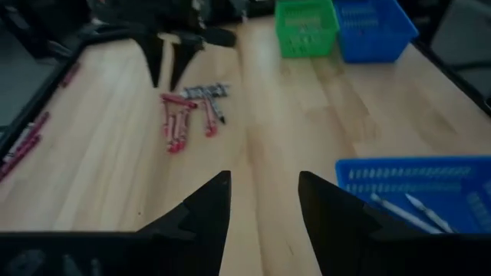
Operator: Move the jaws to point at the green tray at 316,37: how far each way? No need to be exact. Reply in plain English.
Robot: You'd go 11 cm to the right and 8 cm up.
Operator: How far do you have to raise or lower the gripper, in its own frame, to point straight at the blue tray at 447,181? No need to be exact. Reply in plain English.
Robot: The up/down offset of the blue tray at 447,181 from the tool axis, in the gripper's frame, is 7 cm down.
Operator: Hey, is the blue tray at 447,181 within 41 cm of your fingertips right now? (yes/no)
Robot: Yes
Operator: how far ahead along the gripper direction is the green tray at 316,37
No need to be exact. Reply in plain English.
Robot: Looks like 38 cm.
